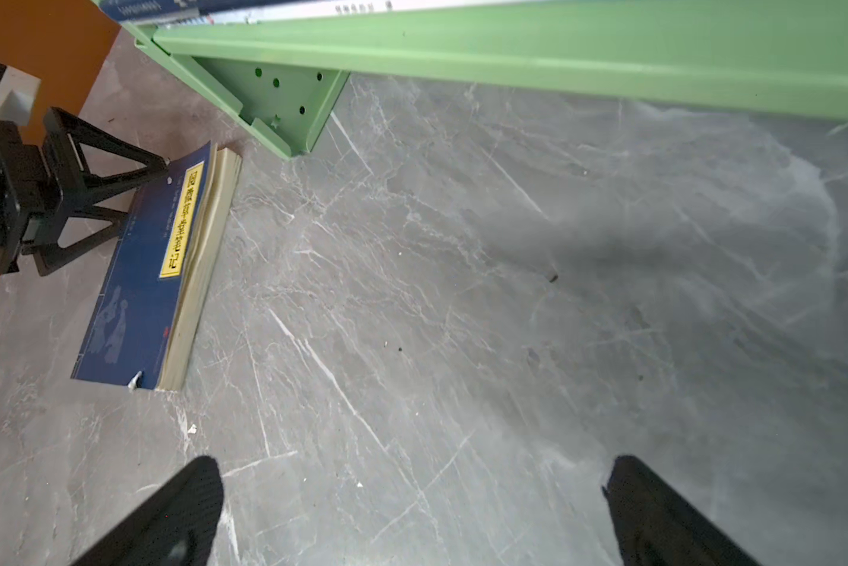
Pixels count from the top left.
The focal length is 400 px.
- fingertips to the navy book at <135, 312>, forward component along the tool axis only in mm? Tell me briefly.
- Something like 207 millimetres.
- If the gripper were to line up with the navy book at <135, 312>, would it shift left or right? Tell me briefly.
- Hmm, left.
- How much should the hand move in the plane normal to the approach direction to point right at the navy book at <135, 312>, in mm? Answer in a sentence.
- Move 220 millimetres left and 101 millimetres down.
